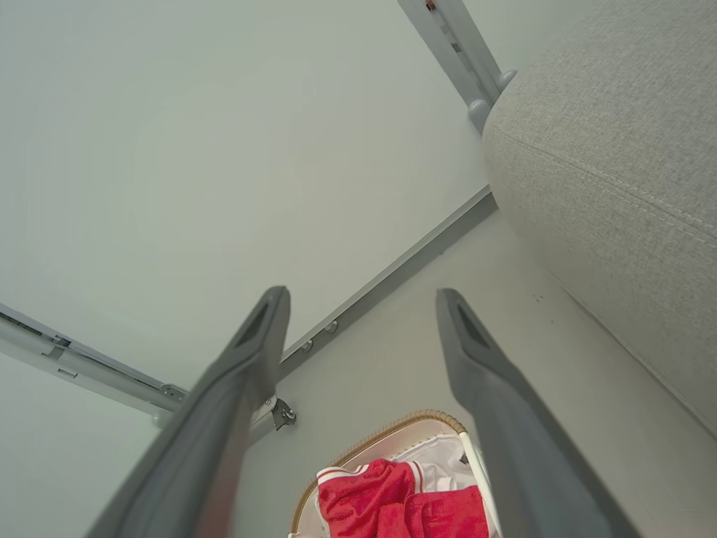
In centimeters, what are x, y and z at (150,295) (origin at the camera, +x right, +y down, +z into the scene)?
(-48.9, 6.1, 84.7)

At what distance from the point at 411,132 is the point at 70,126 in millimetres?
616

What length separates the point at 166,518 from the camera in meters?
0.05

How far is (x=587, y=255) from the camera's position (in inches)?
12.25

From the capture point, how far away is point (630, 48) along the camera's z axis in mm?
294

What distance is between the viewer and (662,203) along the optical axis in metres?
0.23

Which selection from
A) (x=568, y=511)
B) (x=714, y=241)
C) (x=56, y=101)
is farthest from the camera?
(x=56, y=101)

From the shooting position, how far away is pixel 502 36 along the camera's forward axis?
0.67 m

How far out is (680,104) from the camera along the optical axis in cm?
23.6

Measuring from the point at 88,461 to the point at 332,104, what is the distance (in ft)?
2.78

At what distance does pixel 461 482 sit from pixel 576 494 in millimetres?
503

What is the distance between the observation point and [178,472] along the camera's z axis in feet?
0.19

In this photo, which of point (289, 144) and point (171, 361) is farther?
point (171, 361)

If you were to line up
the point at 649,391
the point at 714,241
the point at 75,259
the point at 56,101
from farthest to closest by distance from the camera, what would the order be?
the point at 75,259, the point at 56,101, the point at 649,391, the point at 714,241

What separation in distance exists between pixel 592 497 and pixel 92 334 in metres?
1.09

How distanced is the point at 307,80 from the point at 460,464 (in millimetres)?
665

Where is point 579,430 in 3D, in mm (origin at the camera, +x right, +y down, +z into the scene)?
(302, 219, 484)

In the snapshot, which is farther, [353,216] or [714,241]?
[353,216]

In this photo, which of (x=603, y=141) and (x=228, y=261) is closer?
(x=603, y=141)

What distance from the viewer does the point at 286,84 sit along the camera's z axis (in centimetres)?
66.5

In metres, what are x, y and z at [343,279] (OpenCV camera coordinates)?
(-0.035, 0.024, 0.891)

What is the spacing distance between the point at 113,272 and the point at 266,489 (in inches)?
24.35

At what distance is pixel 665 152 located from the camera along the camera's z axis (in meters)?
0.23
